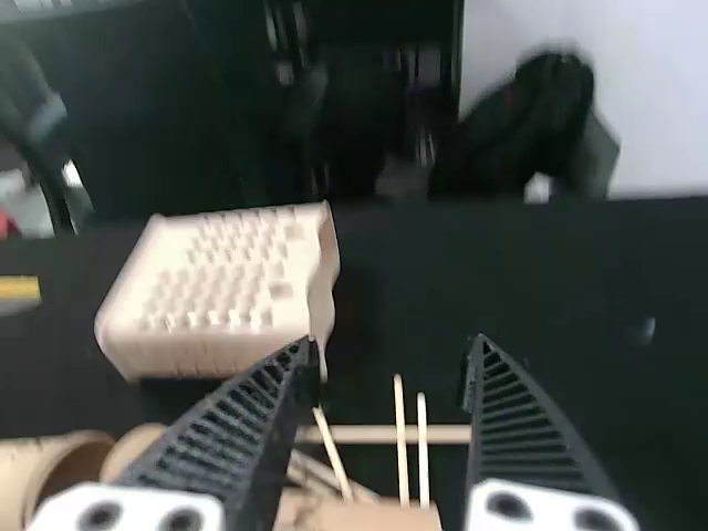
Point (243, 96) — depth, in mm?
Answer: 666 millimeters
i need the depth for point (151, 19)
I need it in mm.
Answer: 573 millimeters
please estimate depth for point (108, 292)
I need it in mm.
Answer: 488 millimeters
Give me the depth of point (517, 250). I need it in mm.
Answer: 434 millimeters
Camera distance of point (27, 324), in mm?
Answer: 478 millimeters
